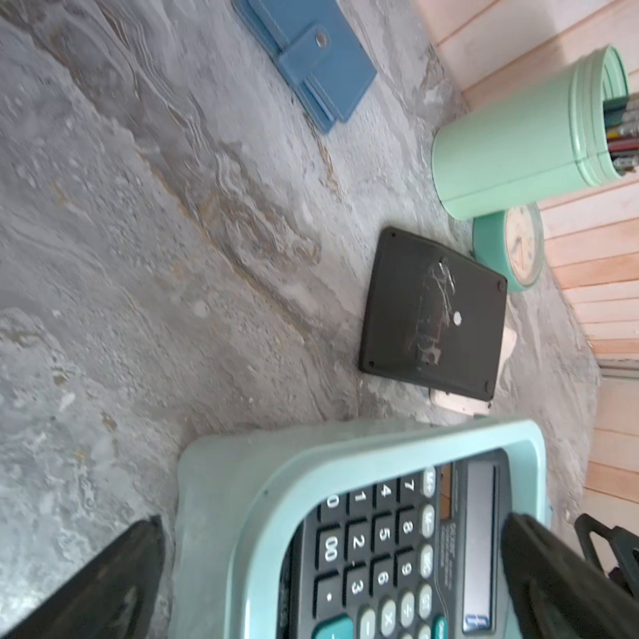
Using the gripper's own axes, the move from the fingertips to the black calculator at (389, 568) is 1.2 inches right, 4.1 inches down and 2.1 inches forward.
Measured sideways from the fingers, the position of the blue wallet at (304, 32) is 0.8 inches left.
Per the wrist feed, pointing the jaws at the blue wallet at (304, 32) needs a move up.
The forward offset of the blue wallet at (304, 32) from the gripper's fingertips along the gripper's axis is 10.5 inches.
